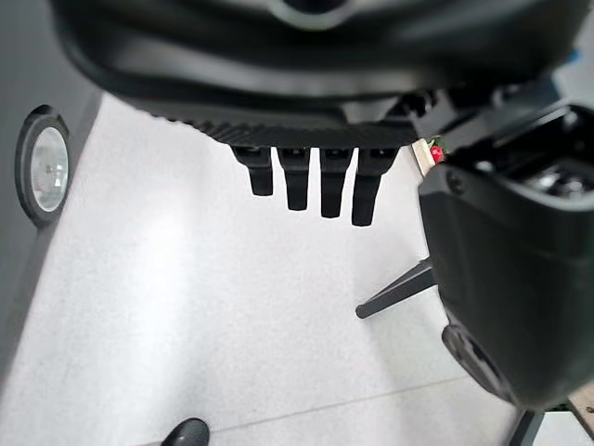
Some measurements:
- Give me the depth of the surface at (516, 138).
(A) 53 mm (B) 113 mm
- (A) 53 mm
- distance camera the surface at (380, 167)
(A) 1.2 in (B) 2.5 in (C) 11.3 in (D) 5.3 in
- (D) 5.3 in
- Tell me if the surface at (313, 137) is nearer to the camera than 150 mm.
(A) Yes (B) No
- (A) Yes
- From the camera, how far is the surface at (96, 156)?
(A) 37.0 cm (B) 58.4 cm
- (B) 58.4 cm
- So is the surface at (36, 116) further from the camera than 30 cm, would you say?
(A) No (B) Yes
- (B) Yes
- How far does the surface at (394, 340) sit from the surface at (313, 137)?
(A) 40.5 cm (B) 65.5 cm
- (B) 65.5 cm
